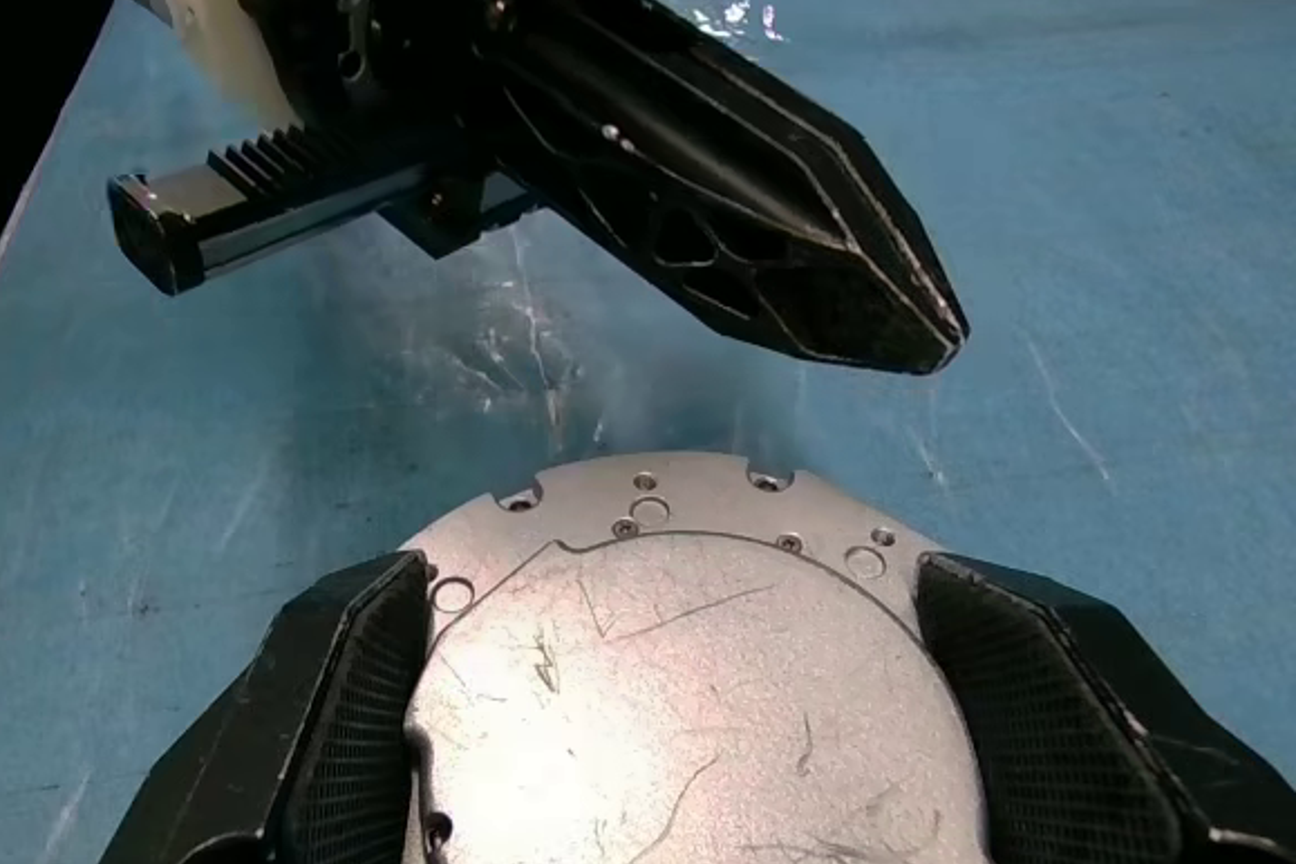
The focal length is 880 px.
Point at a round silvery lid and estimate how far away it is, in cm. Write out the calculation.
Pixel: (701, 797)
Opposite edges: (417, 743), (968, 743)
Size in pixels = 968 - 417 = 551 px
True size ≈ 5.2 cm
Distance = focal length × true size / size in pixels = 880 × 5.2 / 551 = 8.3 cm
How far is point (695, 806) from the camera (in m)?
0.078
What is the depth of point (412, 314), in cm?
21.0
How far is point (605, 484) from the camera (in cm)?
11.2
